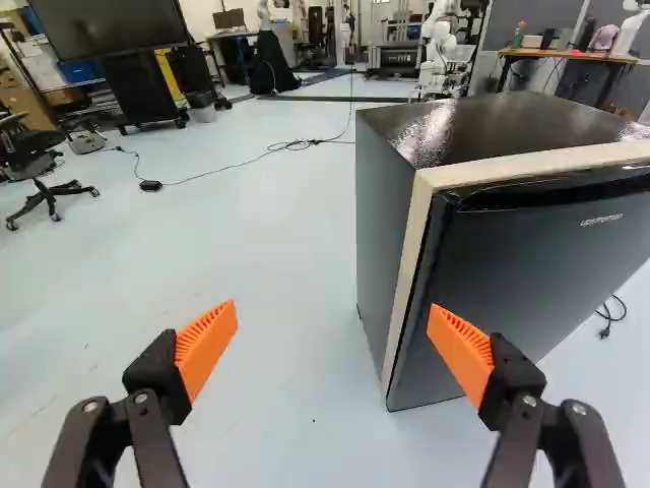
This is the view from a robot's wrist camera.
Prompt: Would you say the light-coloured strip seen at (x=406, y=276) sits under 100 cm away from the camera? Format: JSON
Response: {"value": true}

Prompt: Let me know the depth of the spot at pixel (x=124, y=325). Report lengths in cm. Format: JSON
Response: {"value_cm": 105}

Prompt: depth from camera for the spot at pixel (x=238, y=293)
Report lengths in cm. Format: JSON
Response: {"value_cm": 115}

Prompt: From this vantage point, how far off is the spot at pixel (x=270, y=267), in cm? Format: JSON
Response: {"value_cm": 126}

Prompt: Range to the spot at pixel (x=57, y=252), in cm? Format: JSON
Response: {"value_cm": 147}

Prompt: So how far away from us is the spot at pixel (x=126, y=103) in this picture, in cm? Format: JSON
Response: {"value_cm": 296}

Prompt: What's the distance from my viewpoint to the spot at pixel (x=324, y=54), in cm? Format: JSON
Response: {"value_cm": 649}

